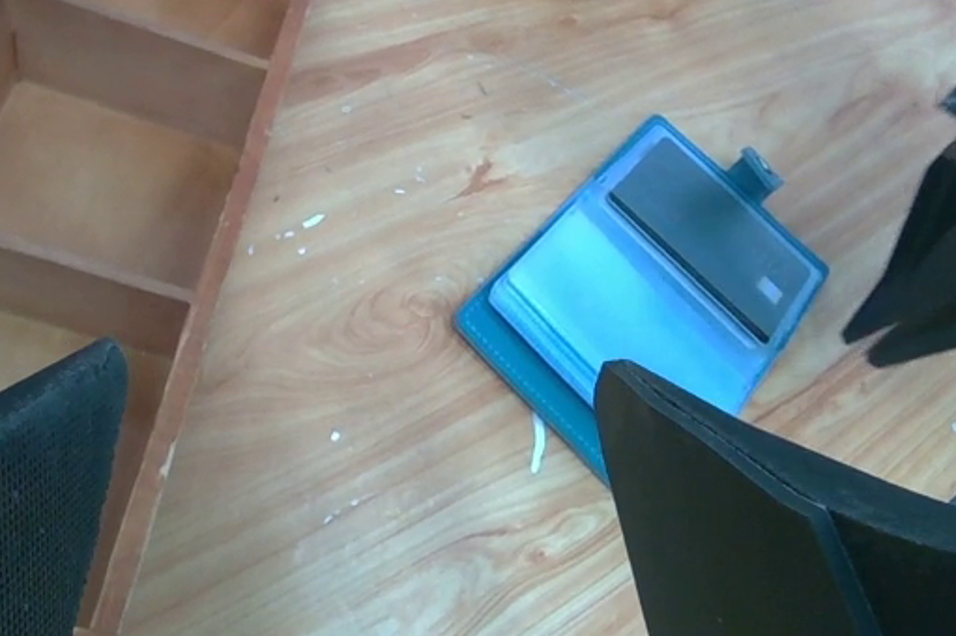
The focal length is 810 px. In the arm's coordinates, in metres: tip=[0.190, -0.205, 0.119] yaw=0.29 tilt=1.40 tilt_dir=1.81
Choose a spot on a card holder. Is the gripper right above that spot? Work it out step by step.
Card holder: at (663, 277)
Going straight down, the gripper lands at: (255, 512)
Error right in the picture ≈ 0.148 m
Error up in the picture ≈ 0.101 m
Picture right, in the arm's axes = (cos(yaw), sin(yaw)) = (cos(0.29), sin(0.29)) = (0.958, 0.286)
Picture up, in the arm's axes = (-sin(yaw), cos(yaw)) = (-0.286, 0.958)
Move = error right × picture right + error up × picture up = 0.148 × (0.958, 0.286) + 0.101 × (-0.286, 0.958) = (0.113, 0.139) m
New position = tip + move = (0.190, -0.205) + (0.113, 0.139) = (0.303, -0.066) m
Length of the move = √(0.113² + 0.139²) = 0.179 m
Lined up (within 0.02 m)? 0.179 ≥ 0.02, so no
